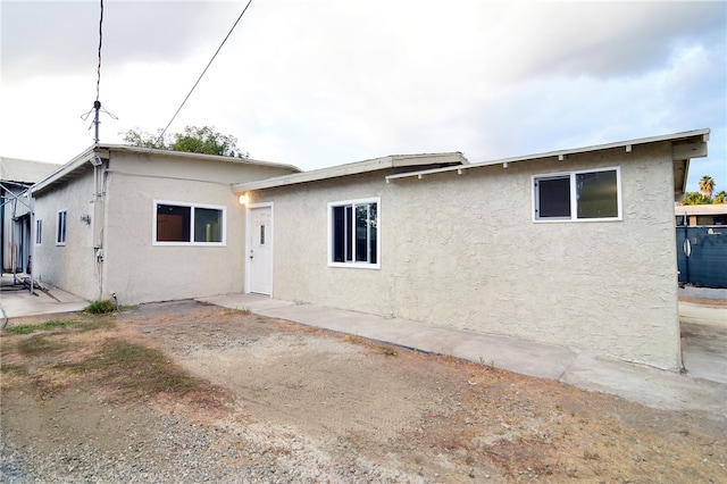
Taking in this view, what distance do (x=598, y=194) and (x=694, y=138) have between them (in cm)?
116

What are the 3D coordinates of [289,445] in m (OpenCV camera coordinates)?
(-0.56, 1.52, 2.64)

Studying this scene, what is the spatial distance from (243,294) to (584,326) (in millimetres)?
8307

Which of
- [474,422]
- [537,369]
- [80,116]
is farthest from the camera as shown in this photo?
[80,116]

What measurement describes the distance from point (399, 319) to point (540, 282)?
8.91 ft

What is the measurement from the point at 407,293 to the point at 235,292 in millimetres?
5619

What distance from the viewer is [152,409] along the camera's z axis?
3.22m

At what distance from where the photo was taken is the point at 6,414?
3121mm

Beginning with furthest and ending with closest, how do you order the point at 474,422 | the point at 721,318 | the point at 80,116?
the point at 80,116
the point at 721,318
the point at 474,422

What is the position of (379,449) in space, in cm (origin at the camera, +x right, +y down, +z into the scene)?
(12, 154, 262)

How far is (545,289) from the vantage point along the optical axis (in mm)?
5352

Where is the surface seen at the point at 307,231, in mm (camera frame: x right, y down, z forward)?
(-1395, -268, 8766)

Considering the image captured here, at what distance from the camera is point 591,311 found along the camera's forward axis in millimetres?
4977

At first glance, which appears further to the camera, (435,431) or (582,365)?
(582,365)

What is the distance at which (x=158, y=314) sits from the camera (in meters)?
7.59

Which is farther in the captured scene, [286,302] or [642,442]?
[286,302]

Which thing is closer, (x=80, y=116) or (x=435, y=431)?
(x=435, y=431)

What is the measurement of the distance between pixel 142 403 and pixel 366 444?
7.24ft

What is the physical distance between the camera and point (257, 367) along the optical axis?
14.5ft

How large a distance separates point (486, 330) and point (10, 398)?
6.03 metres

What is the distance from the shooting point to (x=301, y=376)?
13.5 feet

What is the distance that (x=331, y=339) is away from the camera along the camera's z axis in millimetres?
5742

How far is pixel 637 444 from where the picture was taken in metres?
2.68
